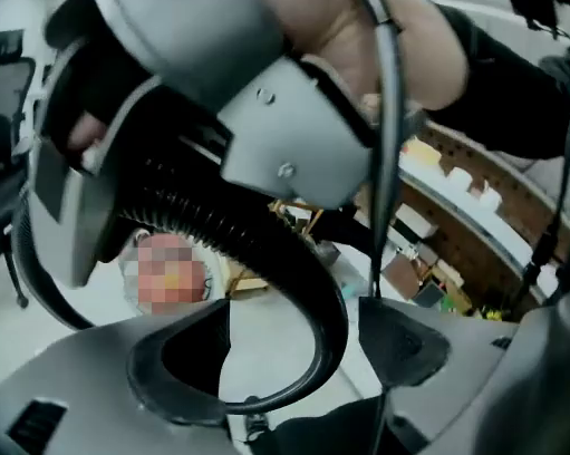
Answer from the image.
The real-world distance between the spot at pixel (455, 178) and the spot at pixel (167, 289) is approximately 106.8 centimeters.
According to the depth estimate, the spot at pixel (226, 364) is 66.5 centimeters from the camera.
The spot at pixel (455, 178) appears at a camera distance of 45.3 centimeters.
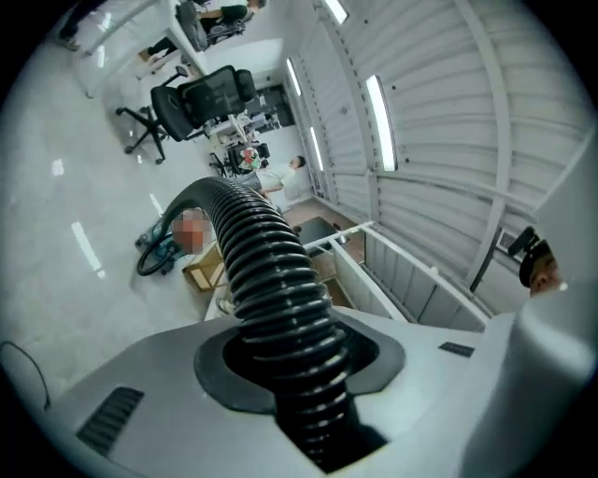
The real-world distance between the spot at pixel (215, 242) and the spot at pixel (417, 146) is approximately 281.7 centimeters.
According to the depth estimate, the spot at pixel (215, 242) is 152.1 centimeters from the camera.
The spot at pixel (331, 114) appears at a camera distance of 285.6 centimeters.
